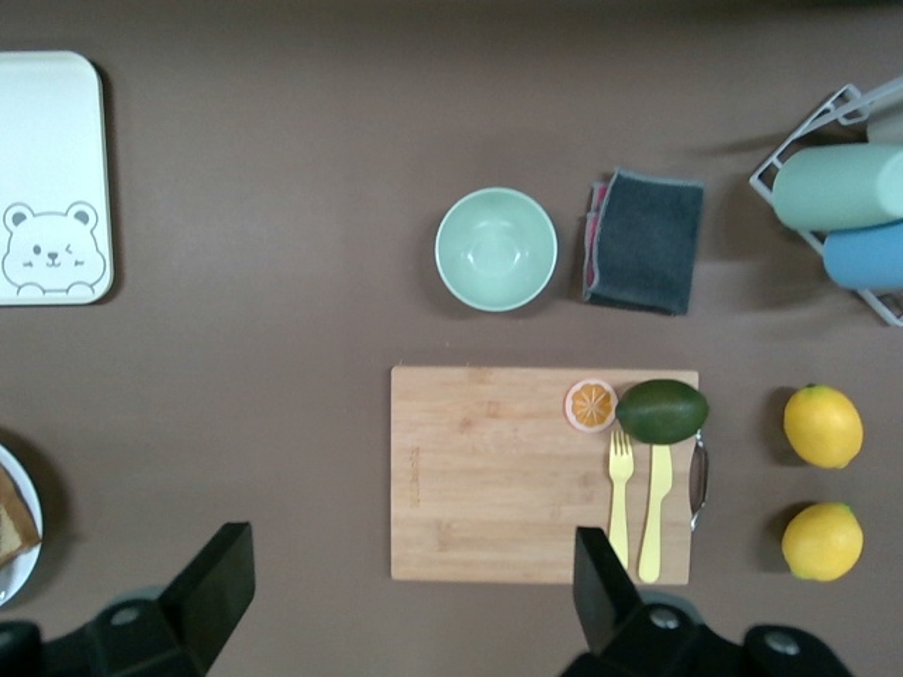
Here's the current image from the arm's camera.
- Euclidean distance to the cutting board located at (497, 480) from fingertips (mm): 442
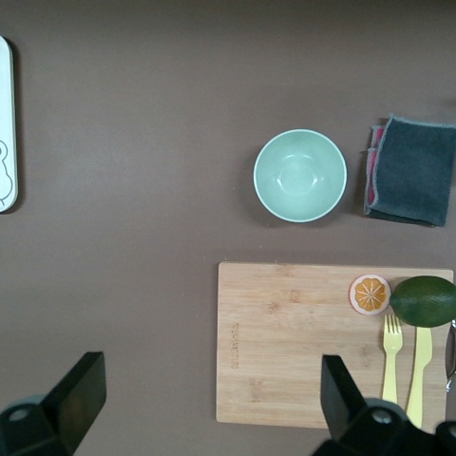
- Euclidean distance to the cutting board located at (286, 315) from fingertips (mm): 375
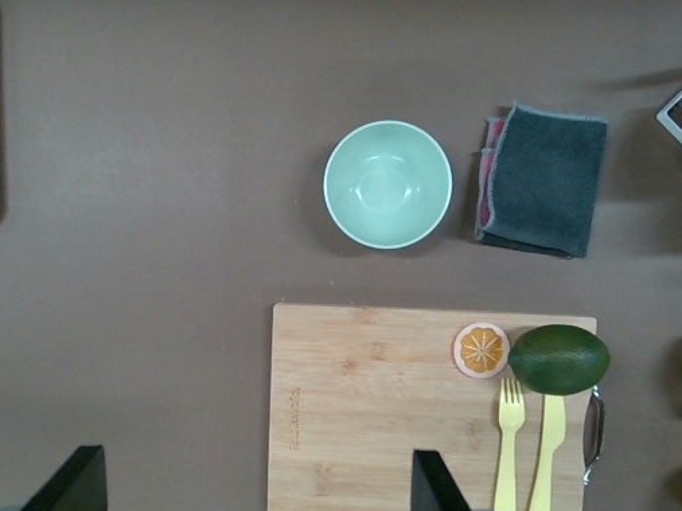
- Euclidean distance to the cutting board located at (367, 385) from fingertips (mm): 391
